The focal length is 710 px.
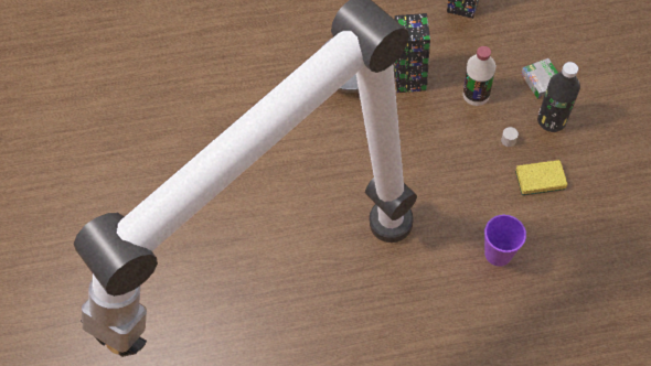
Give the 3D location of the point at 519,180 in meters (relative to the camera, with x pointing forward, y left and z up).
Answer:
(1.544, -0.425, 0.006)

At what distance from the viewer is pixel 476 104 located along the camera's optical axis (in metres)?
1.652

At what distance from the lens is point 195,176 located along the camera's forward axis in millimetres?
895

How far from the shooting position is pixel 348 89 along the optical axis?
1.649 metres

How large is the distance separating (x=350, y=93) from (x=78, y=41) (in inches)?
28.16

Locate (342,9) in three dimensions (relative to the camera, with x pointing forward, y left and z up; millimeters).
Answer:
(925, -22, 227)

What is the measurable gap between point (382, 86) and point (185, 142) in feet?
2.551

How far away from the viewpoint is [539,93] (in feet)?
5.351

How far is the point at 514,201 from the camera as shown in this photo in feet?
5.037

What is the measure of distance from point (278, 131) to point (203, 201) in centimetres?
12.8

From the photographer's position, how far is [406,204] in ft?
4.576

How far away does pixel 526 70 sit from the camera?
1.661 m

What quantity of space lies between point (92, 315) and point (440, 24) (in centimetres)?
115.7

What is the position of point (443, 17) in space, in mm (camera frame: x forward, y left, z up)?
(1789, -298, 422)

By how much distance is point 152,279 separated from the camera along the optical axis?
1523 mm

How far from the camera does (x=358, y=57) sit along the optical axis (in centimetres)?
91.7
